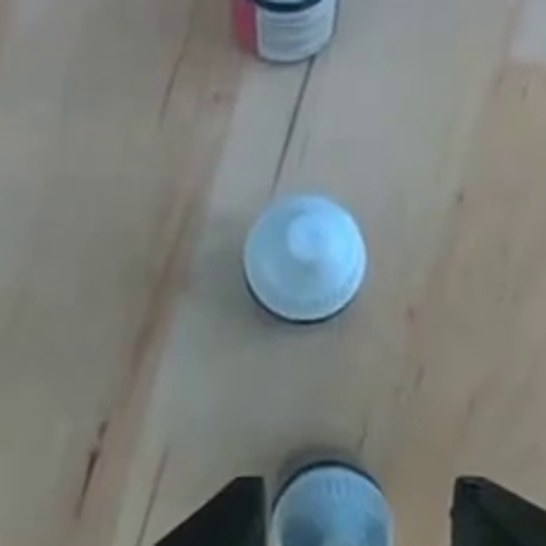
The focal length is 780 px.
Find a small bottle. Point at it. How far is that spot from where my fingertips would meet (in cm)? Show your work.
Where the fingertips would meet: pixel (380, 523), depth ≈ 10.9 cm
Small bottle: pixel (292, 41), depth ≈ 13.3 cm
Ahead = object depth − fingertip depth = 13.3 − 10.9 = 2.4 cm
Right of the fingertips ≈ -1.3 cm
Down from the fingertips ≈ -7.8 cm
Straight-line distance = √(ahead² + right² + down²) = √(2.4² + (-1.3)² + (-7.8)²) = 8.3 cm
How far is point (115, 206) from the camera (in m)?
0.142
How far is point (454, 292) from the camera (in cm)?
14.2
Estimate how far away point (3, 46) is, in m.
0.141
